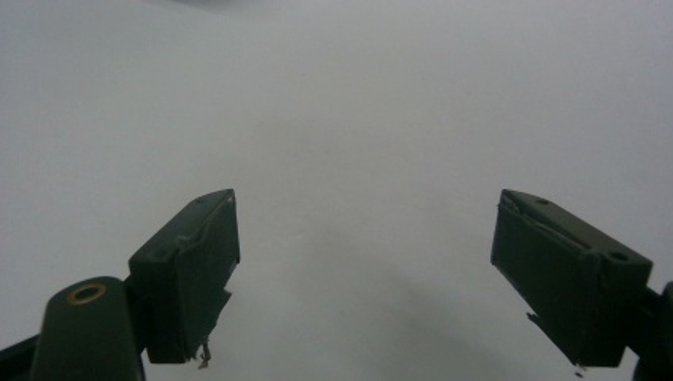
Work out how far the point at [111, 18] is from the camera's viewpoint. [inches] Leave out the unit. 8.2
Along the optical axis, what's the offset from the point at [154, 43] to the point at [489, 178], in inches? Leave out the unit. -1.5
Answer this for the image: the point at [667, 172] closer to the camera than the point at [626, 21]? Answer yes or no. Yes
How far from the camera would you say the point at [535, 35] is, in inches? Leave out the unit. 8.9
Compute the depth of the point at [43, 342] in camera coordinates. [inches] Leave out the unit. 2.0
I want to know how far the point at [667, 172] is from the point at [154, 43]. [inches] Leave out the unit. 11.1
